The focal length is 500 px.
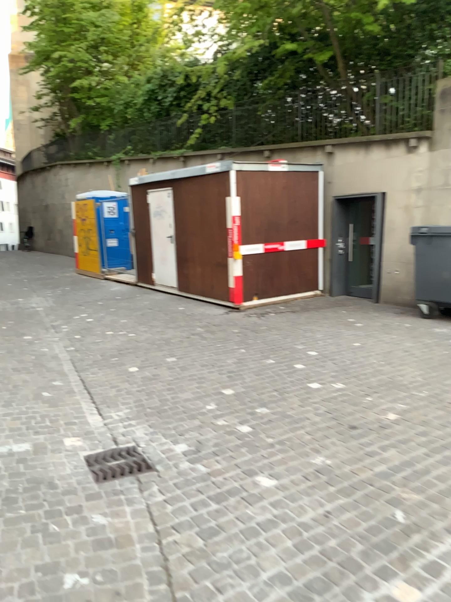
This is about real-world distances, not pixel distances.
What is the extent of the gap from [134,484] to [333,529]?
3.95ft

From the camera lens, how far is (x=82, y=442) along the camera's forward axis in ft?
11.8

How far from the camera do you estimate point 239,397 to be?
173 inches

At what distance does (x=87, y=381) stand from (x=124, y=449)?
1.57m

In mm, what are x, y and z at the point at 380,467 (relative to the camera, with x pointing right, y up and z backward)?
(940, -1028, -3045)

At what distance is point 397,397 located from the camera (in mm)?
4223

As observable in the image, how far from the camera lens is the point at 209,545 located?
238cm

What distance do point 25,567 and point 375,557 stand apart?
1565 millimetres

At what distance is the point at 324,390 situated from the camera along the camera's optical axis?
4.48 meters

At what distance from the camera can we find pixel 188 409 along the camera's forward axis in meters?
4.20

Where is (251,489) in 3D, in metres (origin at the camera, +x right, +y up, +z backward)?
(0.14, -1.10, -2.88)

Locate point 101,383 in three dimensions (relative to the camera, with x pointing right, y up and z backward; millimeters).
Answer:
(-1221, -818, -4859)

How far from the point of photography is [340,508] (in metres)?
2.64

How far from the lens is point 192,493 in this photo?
2.86m

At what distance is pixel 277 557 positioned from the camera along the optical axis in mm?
2285

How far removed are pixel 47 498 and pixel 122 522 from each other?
52 centimetres
